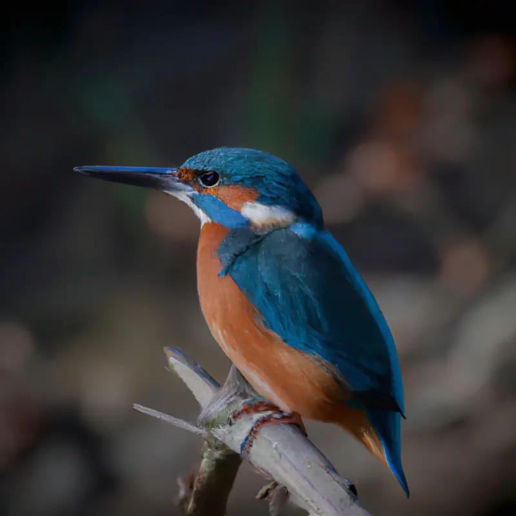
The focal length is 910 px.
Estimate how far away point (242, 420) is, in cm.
30.2
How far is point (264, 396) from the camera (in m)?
0.313
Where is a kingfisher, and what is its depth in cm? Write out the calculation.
Position in the image: (286, 294)
Endpoints: (190, 157), (407, 495)
Size in the image = √((407 - 190)² + (495 - 157)²) = 402 px
Physical size ≈ 13.2 cm
Depth = focal length × physical size / size in the image = 910 × 13.2 / 402 = 29.9 cm
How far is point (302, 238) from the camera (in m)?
0.300
